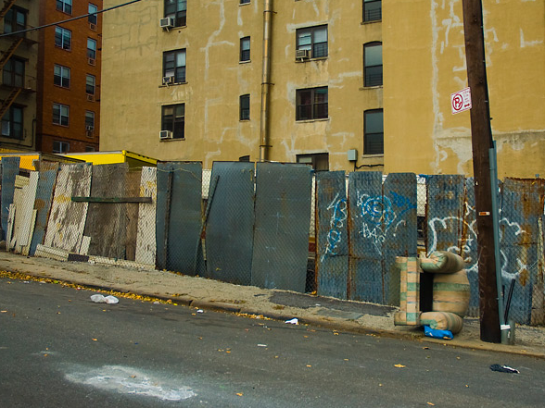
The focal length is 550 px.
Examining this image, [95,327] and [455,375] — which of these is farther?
[95,327]

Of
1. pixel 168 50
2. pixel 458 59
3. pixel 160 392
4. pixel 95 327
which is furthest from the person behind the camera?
pixel 168 50

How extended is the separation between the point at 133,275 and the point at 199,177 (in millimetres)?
2546

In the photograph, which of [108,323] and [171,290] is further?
[171,290]

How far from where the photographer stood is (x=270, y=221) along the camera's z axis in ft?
37.0

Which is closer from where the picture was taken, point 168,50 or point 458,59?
point 458,59

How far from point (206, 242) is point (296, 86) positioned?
1504cm

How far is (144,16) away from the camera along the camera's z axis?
98.0 ft

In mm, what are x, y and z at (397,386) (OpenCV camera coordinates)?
(1231, 1803, 5411)

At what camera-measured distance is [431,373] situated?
6.00 meters

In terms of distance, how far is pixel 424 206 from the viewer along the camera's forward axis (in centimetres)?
1012

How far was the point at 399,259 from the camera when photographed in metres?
8.39

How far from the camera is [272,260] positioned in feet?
36.8

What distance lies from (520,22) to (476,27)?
14.7 m

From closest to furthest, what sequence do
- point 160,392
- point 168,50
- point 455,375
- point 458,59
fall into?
1. point 160,392
2. point 455,375
3. point 458,59
4. point 168,50

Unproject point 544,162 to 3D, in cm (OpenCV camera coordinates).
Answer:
(1009, -155, 2008)

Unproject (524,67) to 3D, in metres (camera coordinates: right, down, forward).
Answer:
(9.42, -5.13, 20.30)

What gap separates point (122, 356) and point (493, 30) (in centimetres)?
1978

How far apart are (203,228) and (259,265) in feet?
5.22

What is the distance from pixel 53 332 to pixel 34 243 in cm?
937

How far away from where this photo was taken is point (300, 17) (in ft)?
83.4

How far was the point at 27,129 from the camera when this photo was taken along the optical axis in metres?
37.3

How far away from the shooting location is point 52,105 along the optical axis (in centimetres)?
3994
